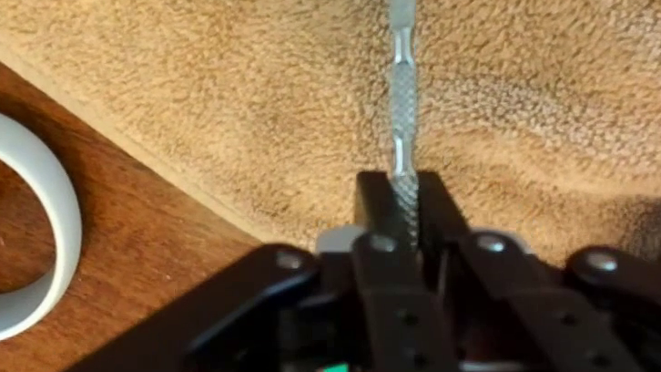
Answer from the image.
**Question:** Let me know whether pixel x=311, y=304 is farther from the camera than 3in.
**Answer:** Yes.

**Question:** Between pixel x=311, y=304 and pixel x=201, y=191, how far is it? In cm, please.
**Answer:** Somewhere around 14.7cm.

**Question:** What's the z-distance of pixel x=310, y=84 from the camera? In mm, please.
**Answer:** Roughly 237mm from the viewpoint.

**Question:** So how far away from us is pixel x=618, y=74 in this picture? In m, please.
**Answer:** I'd say 0.229m.

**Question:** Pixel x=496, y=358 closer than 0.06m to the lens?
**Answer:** No.

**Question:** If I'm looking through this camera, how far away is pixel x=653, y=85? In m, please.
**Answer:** Approximately 0.228m.

